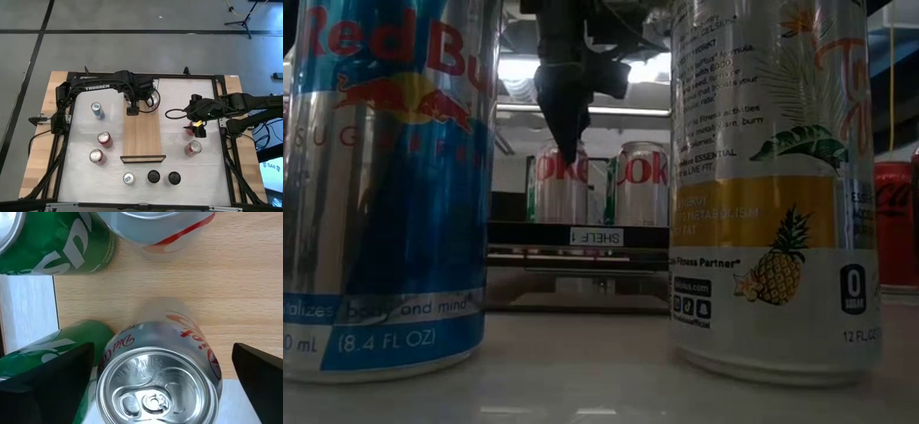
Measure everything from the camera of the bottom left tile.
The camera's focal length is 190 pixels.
Question: Depth to the silver Diet Coke can seen at (159, 374), please. [inches]
Answer: 3.2

Question: Estimate the camera's range to the spot at (235, 231). [inches]
Answer: 6.9

Question: Measure the straight-line distance from the silver Diet Coke can seen at (159, 374) to the green can seen at (37, 247). [inches]
Answer: 3.2

Question: I'd like to know the distance between the spot at (150, 372) and the spot at (163, 250). [inches]
Answer: 2.5

